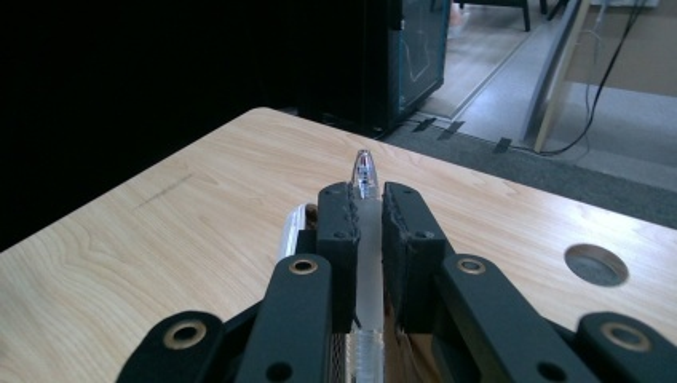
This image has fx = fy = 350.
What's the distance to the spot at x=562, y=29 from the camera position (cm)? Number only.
131.4

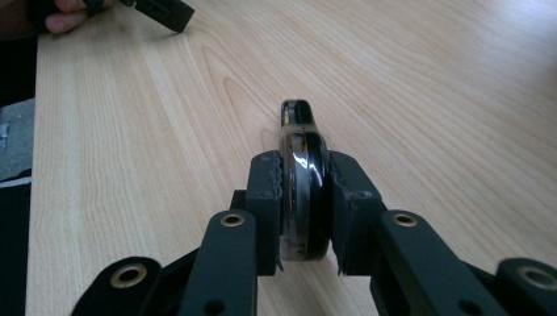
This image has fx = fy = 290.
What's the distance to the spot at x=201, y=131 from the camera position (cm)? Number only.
17.1

